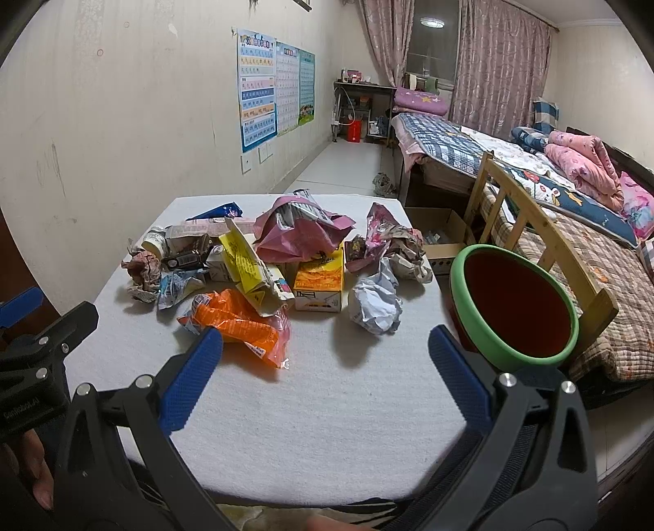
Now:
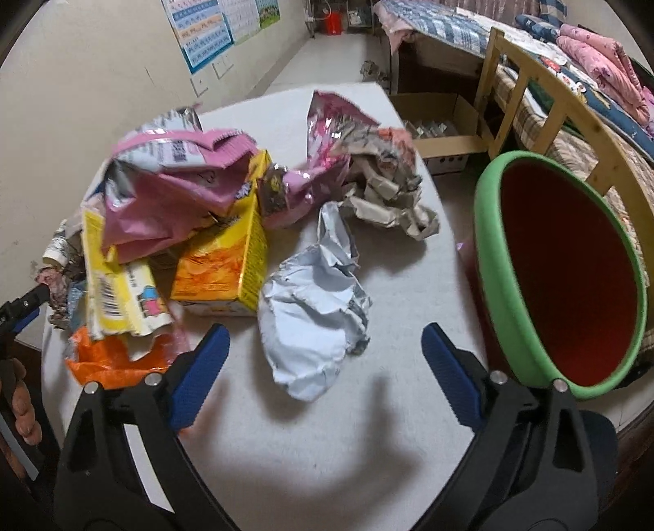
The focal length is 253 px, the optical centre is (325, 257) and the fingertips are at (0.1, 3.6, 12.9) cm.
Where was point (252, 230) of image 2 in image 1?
[343, 265]
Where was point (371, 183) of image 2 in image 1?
[403, 251]
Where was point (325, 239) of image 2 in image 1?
[384, 270]
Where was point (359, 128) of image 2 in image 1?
[397, 226]
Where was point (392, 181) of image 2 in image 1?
[413, 251]
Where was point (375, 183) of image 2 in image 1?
[406, 251]
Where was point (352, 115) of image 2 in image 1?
[388, 220]
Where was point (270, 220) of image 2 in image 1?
[349, 264]
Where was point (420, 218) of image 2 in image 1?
[423, 271]
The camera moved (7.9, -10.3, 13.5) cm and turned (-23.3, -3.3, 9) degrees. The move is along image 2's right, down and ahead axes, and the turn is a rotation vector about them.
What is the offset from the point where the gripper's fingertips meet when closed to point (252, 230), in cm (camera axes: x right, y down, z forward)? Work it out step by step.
Match in image 1: (343, 265)
Lens distortion: small
Without the rotation = (343, 265) rotated by (23.3, 3.3, -9) degrees = (352, 153)
Parallax in x = 352 - 252 = 100 px
Pixels from centre = 352 - 325 = 27 px
Depth = (focal length · move right - pixels from centre · move ahead) / parallax = (253 · 7.9 - 27 · 13.5) / 100 = (1998.7 - 364.5) / 100 = 1634.2 / 100 = 16.3 cm
Right of the camera ≈ -4.9 cm
Down from the camera ≈ -1.8 cm
Offset = (right, down, depth) - fingertips = (-4.9, -1.8, 16.3) - (0.1, 3.6, 12.9) = (-5.0, -5.4, 3.4) cm
Between the fingers? no
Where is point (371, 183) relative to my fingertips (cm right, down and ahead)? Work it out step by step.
Match in image 1: (403, 251)
Lens distortion: small
Without the rotation = (403, 251) rotated by (23.3, 3.3, -9) degrees = (418, 124)
Parallax in y = 124 - 183 = -59 px
Pixels from centre = 124 - 257 = -133 px
Depth = (focal length · move down - pixels from centre · move ahead) / parallax = (253 · (-10.3) - (-133) · 13.5) / (-59) = (-2605.9 - (-1795.5)) / (-59) = -810.4 / (-59) = 13.7 cm
Right of the camera ≈ 2.6 cm
Down from the camera ≈ -4.2 cm
Offset = (right, down, depth) - fingertips = (2.6, -4.2, 13.7) - (0.1, 3.6, 12.9) = (2.5, -7.8, 0.8) cm
Between the fingers? no
